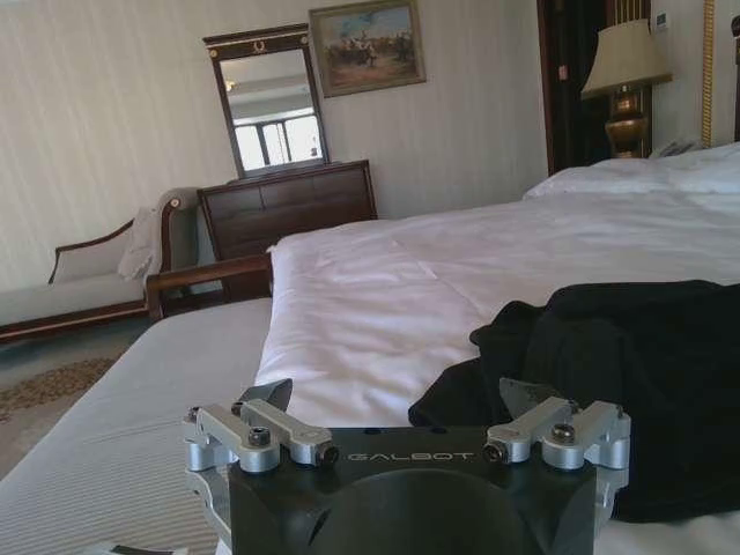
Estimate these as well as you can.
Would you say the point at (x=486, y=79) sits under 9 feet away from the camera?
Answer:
no
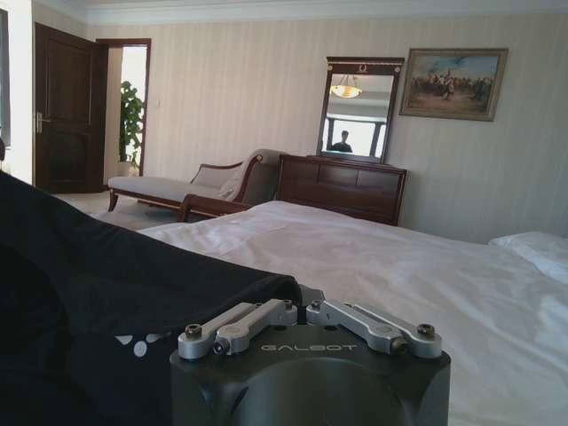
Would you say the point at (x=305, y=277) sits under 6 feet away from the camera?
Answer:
yes
